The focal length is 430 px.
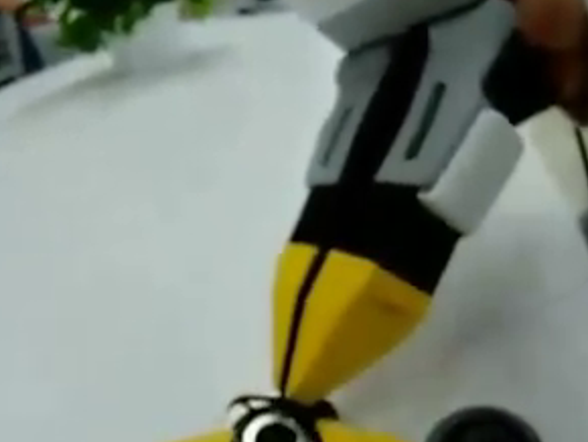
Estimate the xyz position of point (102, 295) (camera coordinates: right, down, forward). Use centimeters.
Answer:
(-10.2, 3.9, 21.2)

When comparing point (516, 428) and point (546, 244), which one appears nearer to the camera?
point (516, 428)

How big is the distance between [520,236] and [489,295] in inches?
2.39

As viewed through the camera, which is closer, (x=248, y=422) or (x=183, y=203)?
(x=248, y=422)

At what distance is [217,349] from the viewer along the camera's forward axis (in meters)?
0.178

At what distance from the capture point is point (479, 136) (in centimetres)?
10.4

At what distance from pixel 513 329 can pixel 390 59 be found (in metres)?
0.127

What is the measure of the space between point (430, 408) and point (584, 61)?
146 mm

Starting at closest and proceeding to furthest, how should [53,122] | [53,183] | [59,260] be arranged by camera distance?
1. [59,260]
2. [53,183]
3. [53,122]

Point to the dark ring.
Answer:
(244, 440)

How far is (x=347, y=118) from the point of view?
0.155 metres

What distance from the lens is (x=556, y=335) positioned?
16.7cm

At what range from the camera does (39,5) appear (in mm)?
616

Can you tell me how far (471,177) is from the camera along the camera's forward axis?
10.6 centimetres

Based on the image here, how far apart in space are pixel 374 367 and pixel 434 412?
3.2 centimetres

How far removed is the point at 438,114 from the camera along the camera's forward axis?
0.115 meters

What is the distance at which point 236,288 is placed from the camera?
0.212 meters

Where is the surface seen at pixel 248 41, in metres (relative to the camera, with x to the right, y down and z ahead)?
(-0.103, -0.425, 0.955)
